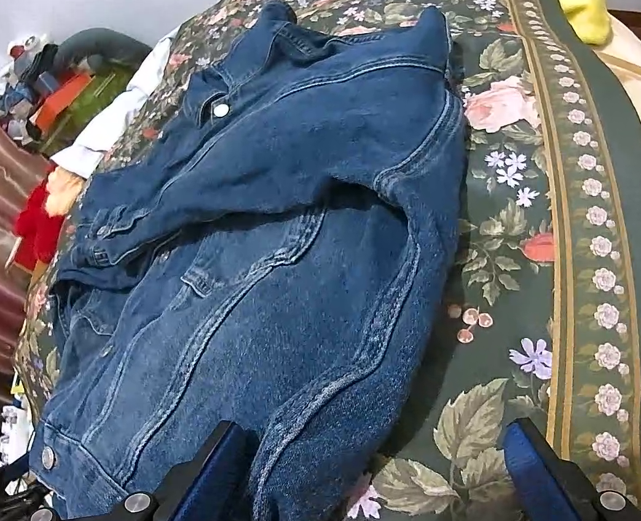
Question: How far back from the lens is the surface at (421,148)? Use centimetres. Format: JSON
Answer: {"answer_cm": 19.2}

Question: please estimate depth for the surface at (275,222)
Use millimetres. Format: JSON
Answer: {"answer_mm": 247}

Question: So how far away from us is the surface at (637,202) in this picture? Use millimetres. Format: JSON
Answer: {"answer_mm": 138}

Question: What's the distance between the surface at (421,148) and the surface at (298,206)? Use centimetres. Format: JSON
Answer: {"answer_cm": 8.3}

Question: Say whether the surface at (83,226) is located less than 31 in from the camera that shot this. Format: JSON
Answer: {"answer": true}

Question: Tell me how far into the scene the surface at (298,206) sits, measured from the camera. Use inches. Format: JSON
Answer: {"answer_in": 9.2}

